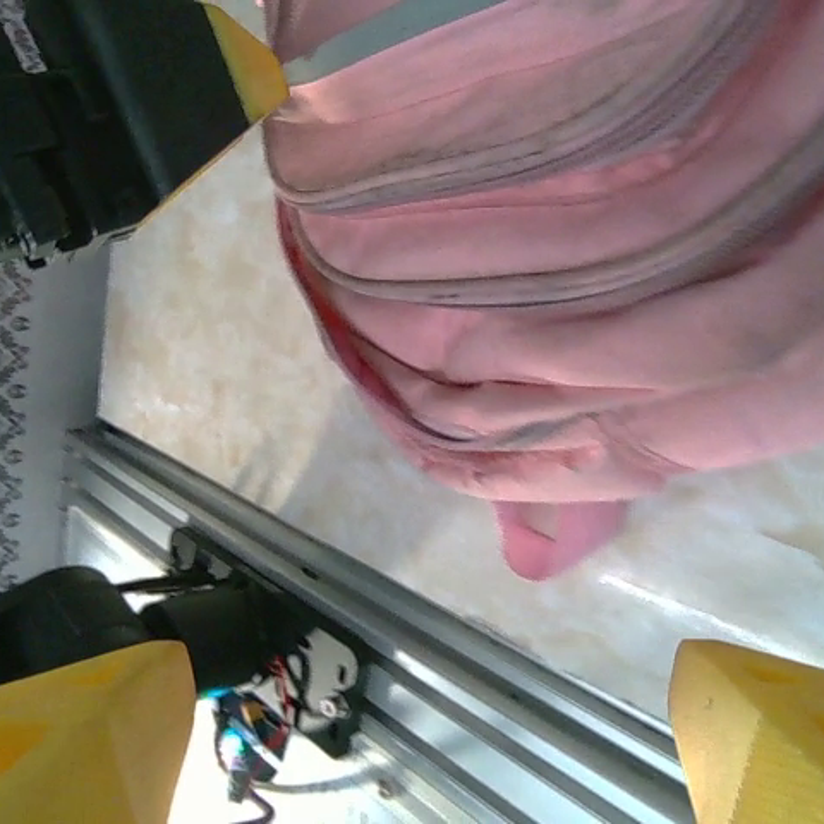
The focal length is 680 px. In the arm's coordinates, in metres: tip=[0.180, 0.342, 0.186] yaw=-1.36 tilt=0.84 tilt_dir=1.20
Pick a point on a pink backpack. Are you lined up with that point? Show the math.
Pink backpack: pixel (617, 248)
Where the gripper would land if lowered vertically: (788, 513)
Error right in the image ≈ -0.029 m
Error up in the image ≈ 0.081 m
Image right, in the arm's axes = (cos(yaw), sin(yaw)) = (cos(-1.36), sin(-1.36)) = (0.209, -0.978)
Image up, in the arm's axes = (-sin(yaw), cos(yaw)) = (0.978, 0.209)
Move = error right × image right + error up × image up = -0.029 × (0.209, -0.978) + 0.081 × (0.978, 0.209) = (0.073, 0.045) m
Goal = tip + move = (0.180, 0.342) + (0.073, 0.045) = (0.253, 0.387) m
Distance to move = √(0.073² + 0.045²) = 0.086 m
Lined up (within 0.02 m)? 0.086 ≥ 0.02, so no
